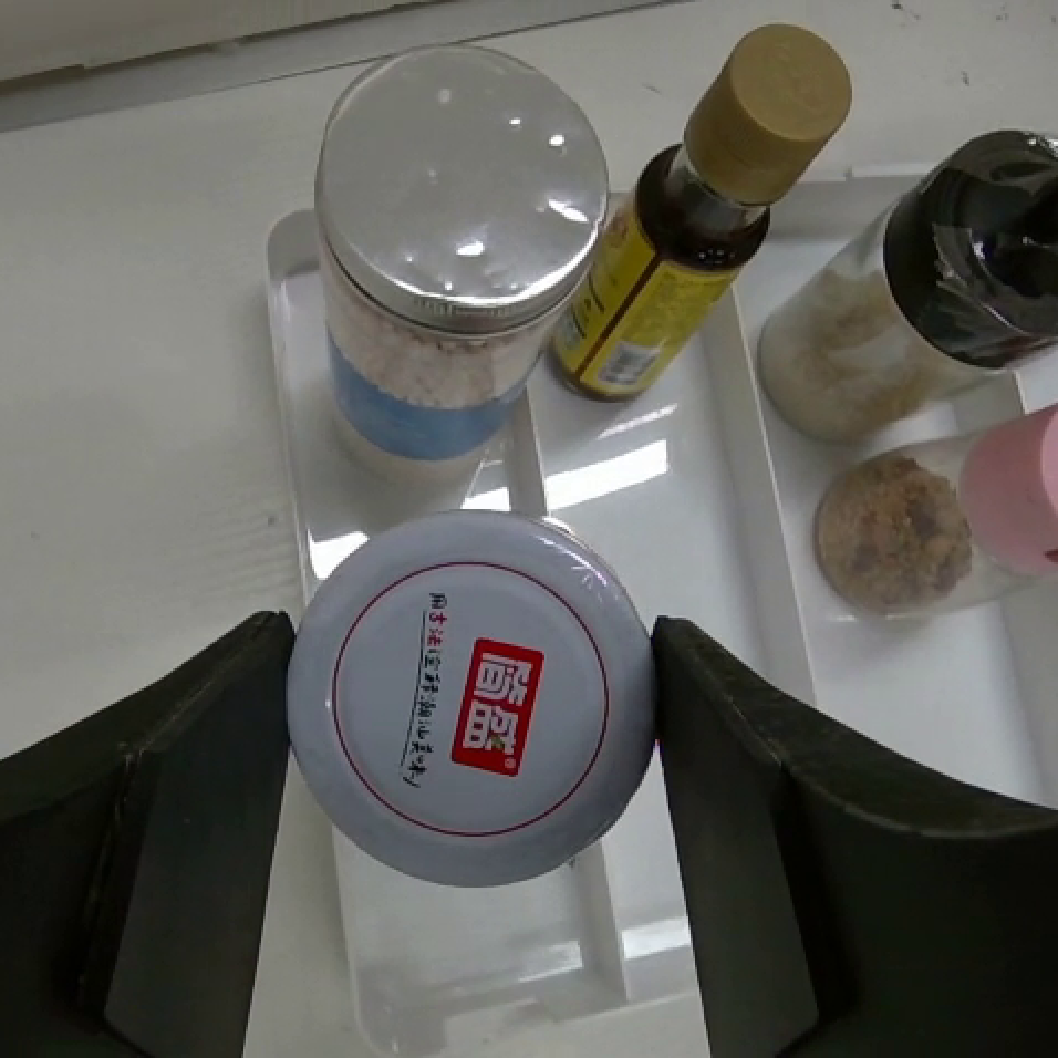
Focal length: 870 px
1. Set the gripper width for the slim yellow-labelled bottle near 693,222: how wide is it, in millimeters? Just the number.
36
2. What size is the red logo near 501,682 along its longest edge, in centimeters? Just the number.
1.9
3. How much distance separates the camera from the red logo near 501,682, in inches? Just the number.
5.2
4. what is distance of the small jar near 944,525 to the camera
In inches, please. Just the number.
10.5
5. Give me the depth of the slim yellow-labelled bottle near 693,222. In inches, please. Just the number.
8.6
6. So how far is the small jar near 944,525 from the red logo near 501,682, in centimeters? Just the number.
19.2
